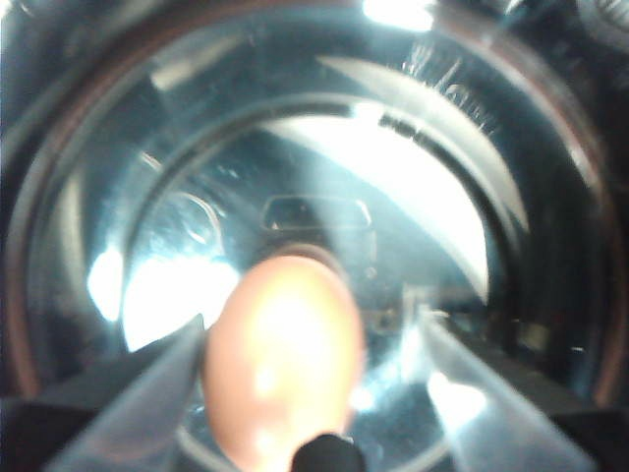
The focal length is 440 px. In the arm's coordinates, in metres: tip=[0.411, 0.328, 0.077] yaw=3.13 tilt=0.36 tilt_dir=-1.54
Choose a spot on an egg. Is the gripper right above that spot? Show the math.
Egg: pixel (283, 360)
Where the gripper would land: (322, 320)
Offset right in the image ≈ -0.008 m
Offset up in the image ≈ -0.002 m
Image right, in the arm's axes = (cos(yaw), sin(yaw)) = (cos(3.13), sin(3.13)) = (-1.000, 0.012)
Image up, in the arm's axes = (-sin(yaw), cos(yaw)) = (-0.012, -1.000)
Move = offset right * image right + offset up * image up = -0.008 * (-1.000, 0.012) + (-0.002) * (-0.012, -1.000) = (0.008, 0.002) m
Target = tip + move = (0.411, 0.328) + (0.008, 0.002) = (0.419, 0.330) m
Distance to move = sqrt(0.008^2 + 0.002^2) = 0.008 m
Lined up (within 0.02 m)? 0.008 < 0.02, so yes
